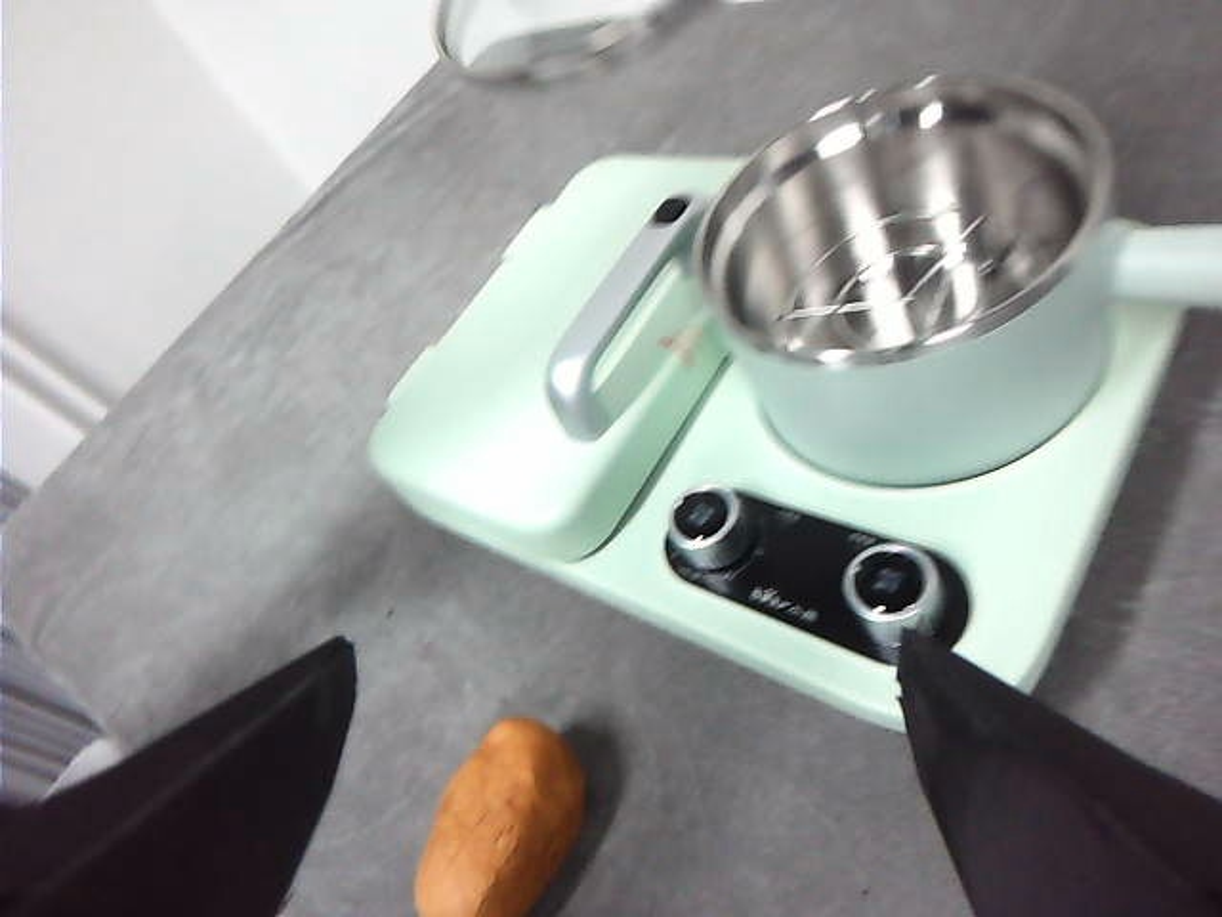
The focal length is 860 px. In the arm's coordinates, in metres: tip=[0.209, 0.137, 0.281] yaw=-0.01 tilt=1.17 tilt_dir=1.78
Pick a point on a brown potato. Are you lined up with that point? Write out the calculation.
Brown potato: pixel (510, 810)
Going straight down, the gripper lands: below the picture
Gap right in the picture: about -0.154 m
Gap up in the picture: about 0.073 m
Picture right, in the arm's axes = (cos(yaw), sin(yaw)) = (cos(-0.01), sin(-0.01)) = (1.000, -0.010)
Picture up, in the arm's axes = (-sin(yaw), cos(yaw)) = (0.010, 1.000)
Move = gap right * picture right + gap up * picture up = -0.154 * (1.000, -0.010) + 0.073 * (0.010, 1.000) = (-0.153, 0.075) m
New position = tip + move = (0.209, 0.137) + (-0.153, 0.075) = (0.056, 0.212) m
Distance to move = sqrt((-0.153)^2 + 0.075^2) = 0.170 m
Lined up (within 0.02 m)? 0.170 >= 0.02, so no
